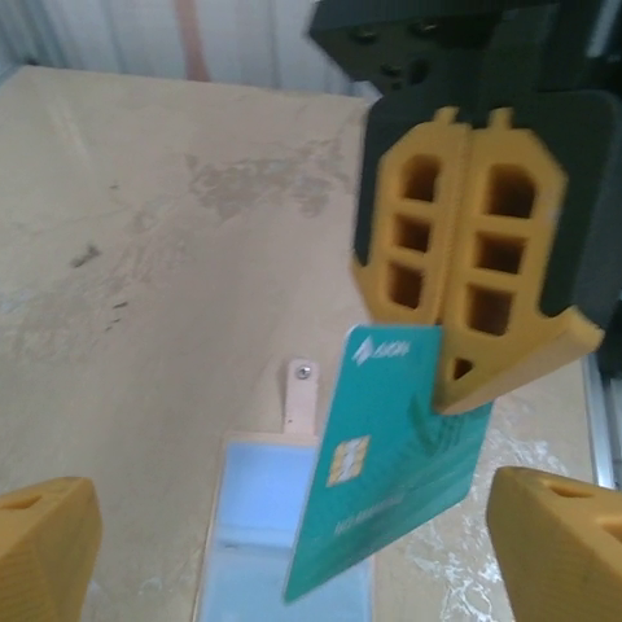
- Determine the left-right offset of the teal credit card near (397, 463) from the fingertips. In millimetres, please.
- 24 millimetres to the right
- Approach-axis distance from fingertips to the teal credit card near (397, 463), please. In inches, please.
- 0.7 inches
